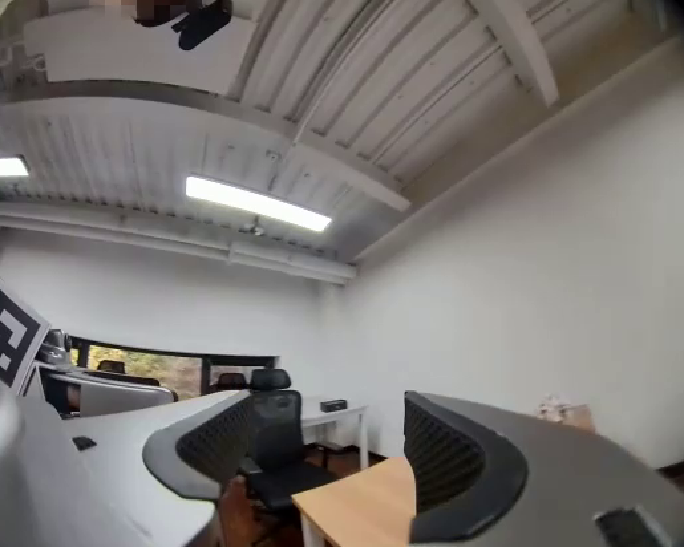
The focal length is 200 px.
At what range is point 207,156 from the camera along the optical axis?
1467 mm

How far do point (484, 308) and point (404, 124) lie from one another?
1664 millimetres

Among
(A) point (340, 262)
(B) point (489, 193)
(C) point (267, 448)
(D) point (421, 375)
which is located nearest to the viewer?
(C) point (267, 448)

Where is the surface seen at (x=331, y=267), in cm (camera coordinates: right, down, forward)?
(-13.4, -7.7, 255.4)

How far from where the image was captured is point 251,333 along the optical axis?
7.765ft

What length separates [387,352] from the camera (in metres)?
2.097

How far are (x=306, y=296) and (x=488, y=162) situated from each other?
2773 millimetres

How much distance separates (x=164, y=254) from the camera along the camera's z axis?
1990 millimetres

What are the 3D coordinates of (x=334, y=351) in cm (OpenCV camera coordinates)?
(-10.6, 111.7, 274.3)

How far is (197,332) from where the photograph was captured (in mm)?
1970

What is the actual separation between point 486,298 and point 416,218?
3.620ft

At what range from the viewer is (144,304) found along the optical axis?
167.5 cm

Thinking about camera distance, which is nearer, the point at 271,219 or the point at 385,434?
the point at 385,434

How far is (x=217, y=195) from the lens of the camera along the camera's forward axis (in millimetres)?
1251

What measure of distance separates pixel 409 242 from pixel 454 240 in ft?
1.692

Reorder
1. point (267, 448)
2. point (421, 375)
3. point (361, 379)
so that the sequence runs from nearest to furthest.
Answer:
point (267, 448)
point (421, 375)
point (361, 379)

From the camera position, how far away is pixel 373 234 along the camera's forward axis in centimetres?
247.9

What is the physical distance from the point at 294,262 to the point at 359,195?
107.0 cm

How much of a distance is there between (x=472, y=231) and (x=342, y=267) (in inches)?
62.32

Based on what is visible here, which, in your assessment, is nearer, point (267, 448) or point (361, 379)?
point (267, 448)

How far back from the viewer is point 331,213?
2457mm

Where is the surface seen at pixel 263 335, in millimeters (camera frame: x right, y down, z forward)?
(-1037, 816, 2453)

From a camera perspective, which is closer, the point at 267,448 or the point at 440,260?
the point at 267,448
